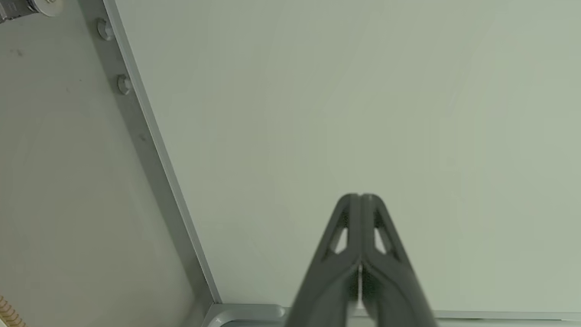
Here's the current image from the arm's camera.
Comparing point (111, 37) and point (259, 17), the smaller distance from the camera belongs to point (259, 17).
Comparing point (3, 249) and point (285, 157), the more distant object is point (285, 157).
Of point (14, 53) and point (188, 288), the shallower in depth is point (14, 53).
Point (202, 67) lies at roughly 662 mm from the camera.
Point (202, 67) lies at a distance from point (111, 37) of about 191 mm.
